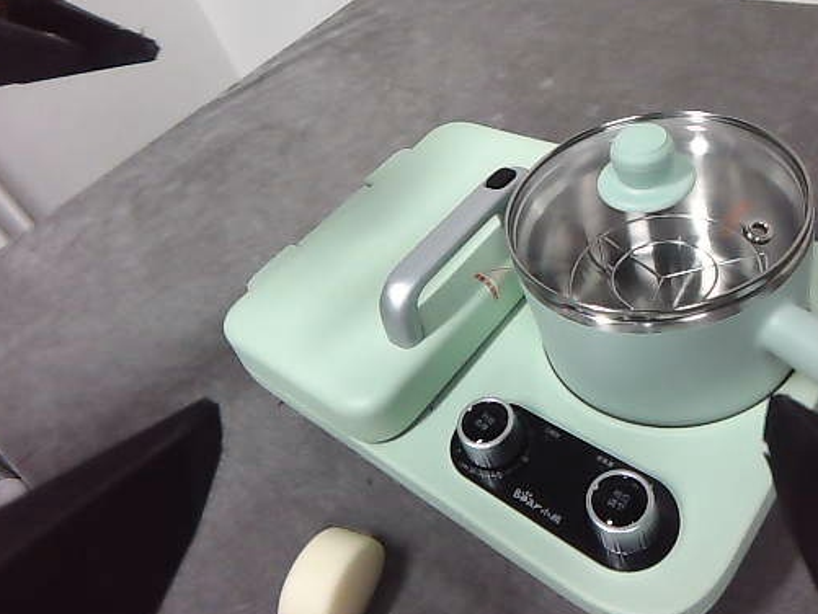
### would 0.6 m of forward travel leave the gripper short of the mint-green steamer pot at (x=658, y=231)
no

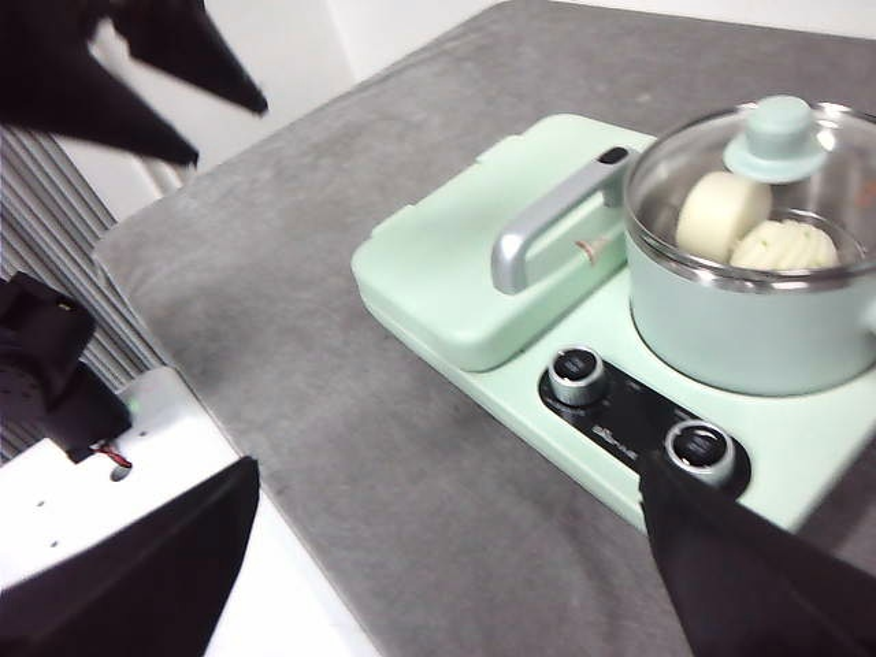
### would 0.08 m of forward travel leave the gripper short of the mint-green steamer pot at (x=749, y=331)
yes

